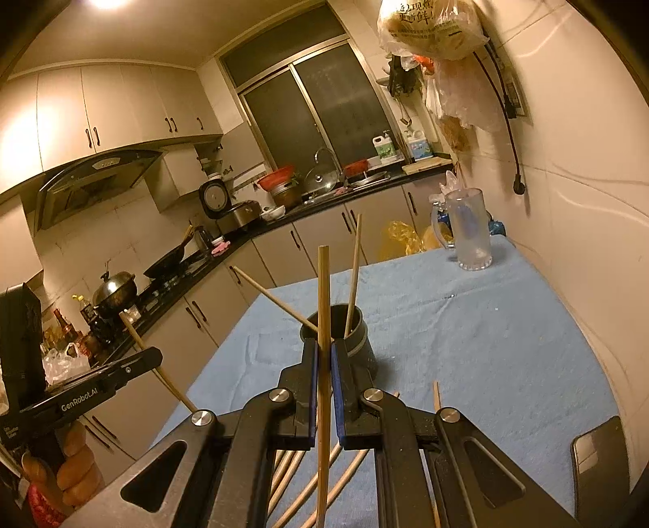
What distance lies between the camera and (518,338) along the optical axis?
25.6 centimetres

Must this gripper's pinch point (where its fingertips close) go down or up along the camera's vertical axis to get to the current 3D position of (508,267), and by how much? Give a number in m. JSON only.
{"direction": "up", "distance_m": 0.062}

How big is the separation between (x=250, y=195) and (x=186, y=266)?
0.995m

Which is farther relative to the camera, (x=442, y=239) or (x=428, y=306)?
(x=442, y=239)

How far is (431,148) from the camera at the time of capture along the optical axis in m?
1.463

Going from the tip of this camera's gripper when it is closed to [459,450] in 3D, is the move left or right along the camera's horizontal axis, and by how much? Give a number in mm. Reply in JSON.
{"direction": "right", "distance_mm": 38}

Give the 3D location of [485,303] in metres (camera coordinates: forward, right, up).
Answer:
(0.344, 0.273, -0.037)

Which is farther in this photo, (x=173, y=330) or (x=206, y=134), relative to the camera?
(x=206, y=134)

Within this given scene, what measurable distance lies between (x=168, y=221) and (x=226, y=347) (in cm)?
158.8

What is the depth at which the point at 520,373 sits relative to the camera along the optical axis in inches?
8.42

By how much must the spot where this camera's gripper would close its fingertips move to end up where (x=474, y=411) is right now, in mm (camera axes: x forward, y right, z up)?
(82, 172, -109)

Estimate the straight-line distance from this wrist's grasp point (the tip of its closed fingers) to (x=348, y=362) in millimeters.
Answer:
30

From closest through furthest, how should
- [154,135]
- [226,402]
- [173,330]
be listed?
[226,402] → [173,330] → [154,135]

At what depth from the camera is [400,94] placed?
138.4 cm

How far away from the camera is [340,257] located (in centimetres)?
166.0

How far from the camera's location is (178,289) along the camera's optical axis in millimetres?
1125

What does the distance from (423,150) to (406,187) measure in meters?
0.485

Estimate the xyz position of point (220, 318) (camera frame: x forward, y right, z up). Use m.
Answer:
(1.320, -0.564, -0.214)

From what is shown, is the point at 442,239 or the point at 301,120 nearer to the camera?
the point at 442,239

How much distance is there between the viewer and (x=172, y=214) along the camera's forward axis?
1.696 metres

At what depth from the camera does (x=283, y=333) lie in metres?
0.519

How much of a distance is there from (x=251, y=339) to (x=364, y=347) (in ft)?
1.089

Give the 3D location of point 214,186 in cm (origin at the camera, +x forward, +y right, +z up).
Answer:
(174.5, -83.0, 74.1)

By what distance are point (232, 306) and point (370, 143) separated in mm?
1620

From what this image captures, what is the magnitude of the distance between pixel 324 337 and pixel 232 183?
2.348 metres

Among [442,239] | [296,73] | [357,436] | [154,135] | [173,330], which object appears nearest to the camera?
[357,436]

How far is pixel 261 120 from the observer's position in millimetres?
1852
